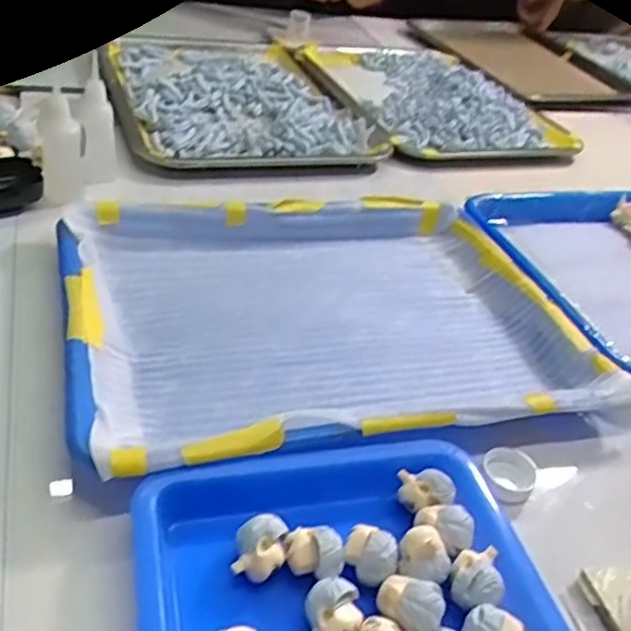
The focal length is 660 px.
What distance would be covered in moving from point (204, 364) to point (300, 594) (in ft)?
0.530

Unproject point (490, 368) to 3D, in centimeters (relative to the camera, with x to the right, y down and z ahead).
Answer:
(12.0, 3.6, 45.2)

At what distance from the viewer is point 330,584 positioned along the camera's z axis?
0.281m

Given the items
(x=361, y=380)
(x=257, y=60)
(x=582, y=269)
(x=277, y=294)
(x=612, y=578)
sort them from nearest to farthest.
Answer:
1. (x=612, y=578)
2. (x=361, y=380)
3. (x=277, y=294)
4. (x=582, y=269)
5. (x=257, y=60)

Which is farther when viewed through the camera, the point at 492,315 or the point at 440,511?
the point at 492,315

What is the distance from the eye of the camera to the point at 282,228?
1.706 ft

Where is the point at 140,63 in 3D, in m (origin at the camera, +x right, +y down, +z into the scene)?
(-0.209, -0.300, 0.791)

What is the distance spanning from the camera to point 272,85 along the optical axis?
2.541 ft

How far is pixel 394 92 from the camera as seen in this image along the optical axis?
2.775ft

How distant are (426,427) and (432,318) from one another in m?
0.141

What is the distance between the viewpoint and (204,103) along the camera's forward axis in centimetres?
72.3

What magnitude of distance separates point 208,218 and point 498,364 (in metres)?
0.242

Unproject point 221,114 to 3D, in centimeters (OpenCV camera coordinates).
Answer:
(-10.2, -21.8, 72.0)

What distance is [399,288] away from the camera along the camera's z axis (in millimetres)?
512

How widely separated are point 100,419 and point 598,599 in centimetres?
25.8

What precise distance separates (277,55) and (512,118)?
31.3cm

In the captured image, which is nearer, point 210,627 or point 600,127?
point 210,627

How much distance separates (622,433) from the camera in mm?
417

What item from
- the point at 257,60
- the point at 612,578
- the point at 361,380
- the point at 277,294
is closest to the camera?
the point at 612,578

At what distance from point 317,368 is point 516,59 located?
0.830 m

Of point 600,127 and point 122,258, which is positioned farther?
point 600,127

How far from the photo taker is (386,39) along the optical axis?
1.093m

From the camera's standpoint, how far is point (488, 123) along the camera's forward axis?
77.2 centimetres
